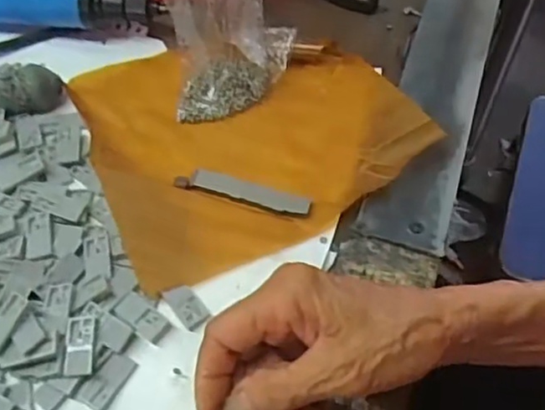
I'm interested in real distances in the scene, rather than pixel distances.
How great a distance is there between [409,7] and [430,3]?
16 mm

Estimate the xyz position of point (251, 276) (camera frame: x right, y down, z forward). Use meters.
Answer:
(-0.011, 0.038, 0.347)

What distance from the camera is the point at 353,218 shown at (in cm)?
37.2

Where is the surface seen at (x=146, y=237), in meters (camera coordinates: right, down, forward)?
(-0.068, 0.018, 0.353)

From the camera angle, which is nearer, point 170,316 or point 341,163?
point 170,316

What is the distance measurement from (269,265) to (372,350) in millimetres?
98

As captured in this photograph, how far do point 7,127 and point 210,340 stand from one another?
0.213 meters

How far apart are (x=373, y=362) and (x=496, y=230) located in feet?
3.127

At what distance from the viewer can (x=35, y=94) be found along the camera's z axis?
0.412m

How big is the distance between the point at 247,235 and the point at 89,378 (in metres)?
0.110

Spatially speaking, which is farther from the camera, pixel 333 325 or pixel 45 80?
pixel 45 80

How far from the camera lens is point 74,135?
403 millimetres

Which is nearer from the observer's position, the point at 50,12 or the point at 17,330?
the point at 17,330

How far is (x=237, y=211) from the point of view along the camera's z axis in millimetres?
375

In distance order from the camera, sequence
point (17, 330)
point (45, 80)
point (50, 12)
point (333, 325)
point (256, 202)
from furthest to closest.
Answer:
1. point (50, 12)
2. point (45, 80)
3. point (256, 202)
4. point (17, 330)
5. point (333, 325)

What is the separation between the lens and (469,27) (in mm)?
472

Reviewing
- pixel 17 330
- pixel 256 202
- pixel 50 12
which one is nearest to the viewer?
pixel 17 330

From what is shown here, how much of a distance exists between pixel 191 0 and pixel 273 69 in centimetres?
7.1

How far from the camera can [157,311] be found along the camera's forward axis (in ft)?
1.088

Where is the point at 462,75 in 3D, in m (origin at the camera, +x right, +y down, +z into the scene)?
(0.132, -0.089, 0.441)

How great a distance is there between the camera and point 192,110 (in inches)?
16.54

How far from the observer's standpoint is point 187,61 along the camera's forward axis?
0.431 meters

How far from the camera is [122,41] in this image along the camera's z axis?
18.51 inches
